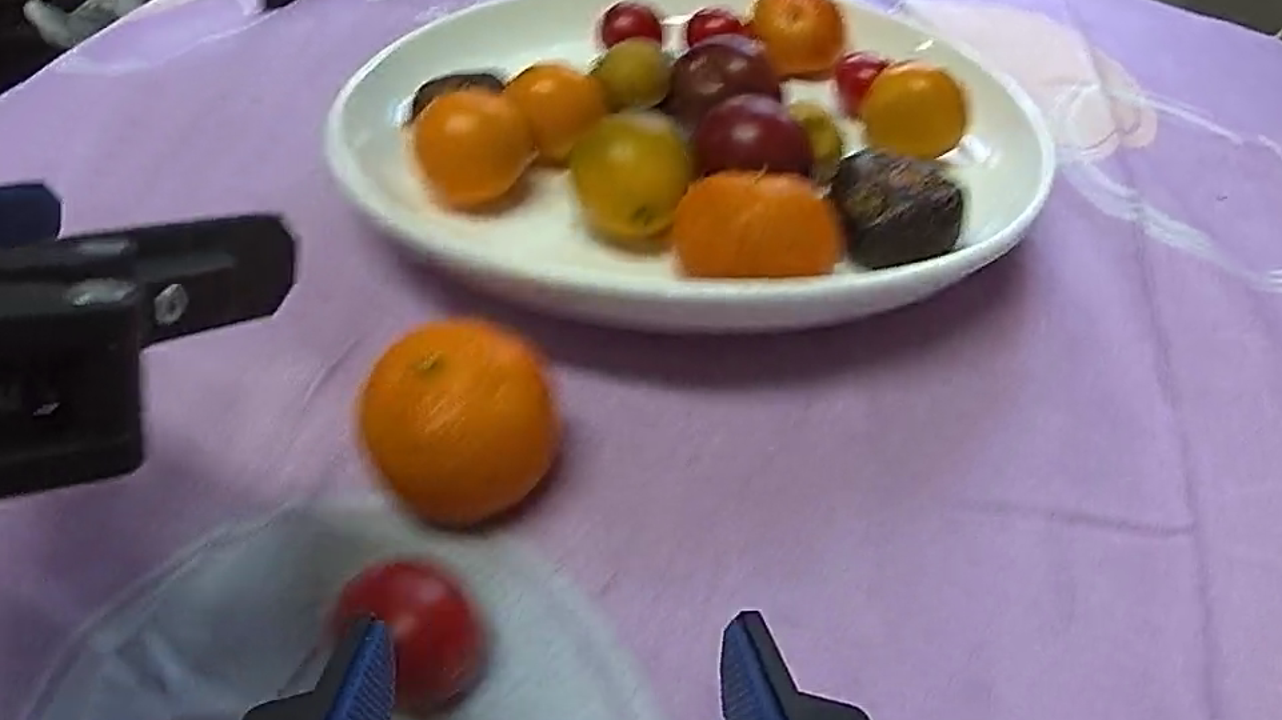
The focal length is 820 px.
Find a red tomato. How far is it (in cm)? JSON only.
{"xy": [416, 631], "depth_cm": 15.1}
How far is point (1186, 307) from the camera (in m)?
0.215
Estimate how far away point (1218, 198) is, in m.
0.252
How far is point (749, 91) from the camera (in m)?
0.258
